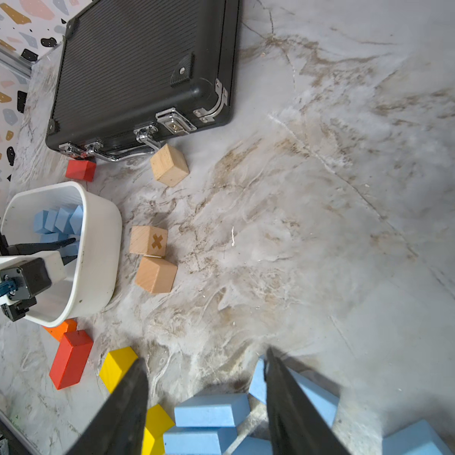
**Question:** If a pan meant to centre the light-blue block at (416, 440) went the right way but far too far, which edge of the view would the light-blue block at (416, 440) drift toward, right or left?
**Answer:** Left

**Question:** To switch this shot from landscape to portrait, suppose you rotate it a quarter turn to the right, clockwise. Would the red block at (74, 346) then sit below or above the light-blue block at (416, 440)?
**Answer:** Above

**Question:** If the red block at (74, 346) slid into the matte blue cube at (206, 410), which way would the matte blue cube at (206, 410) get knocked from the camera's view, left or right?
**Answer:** Right

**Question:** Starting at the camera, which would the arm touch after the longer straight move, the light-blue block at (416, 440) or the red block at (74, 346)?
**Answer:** The red block

